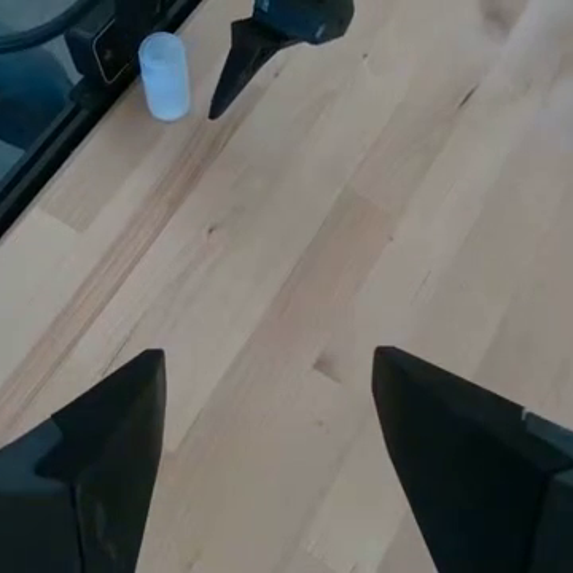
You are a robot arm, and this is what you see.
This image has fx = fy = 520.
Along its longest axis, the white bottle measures 0.06 m.
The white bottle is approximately 0.03 m in width.
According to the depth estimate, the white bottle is 0.35 m from the camera.
